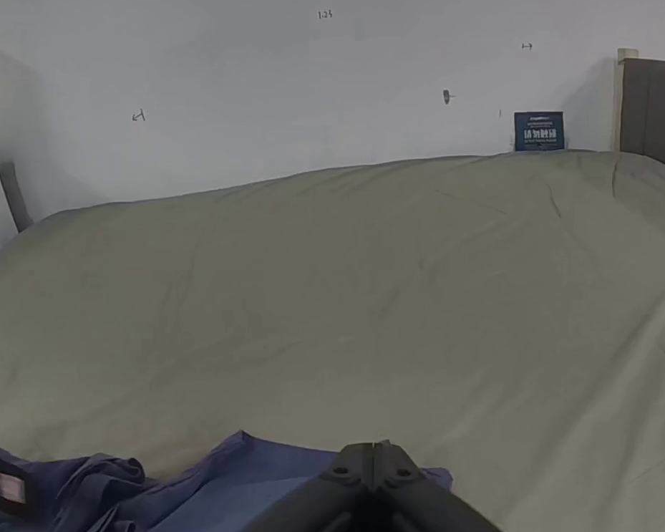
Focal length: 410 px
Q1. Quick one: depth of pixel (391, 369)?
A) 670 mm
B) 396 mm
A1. B) 396 mm

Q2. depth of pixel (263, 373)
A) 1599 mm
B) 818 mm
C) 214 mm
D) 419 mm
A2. D) 419 mm

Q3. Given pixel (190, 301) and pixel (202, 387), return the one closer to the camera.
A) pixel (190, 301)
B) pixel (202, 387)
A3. B) pixel (202, 387)

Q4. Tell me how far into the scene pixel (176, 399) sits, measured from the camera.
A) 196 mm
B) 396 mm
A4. B) 396 mm

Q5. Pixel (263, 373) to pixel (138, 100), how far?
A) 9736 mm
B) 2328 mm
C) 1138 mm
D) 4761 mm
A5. C) 1138 mm

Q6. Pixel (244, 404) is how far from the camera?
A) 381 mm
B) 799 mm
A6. A) 381 mm

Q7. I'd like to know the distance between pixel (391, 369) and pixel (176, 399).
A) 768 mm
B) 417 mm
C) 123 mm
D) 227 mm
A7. D) 227 mm

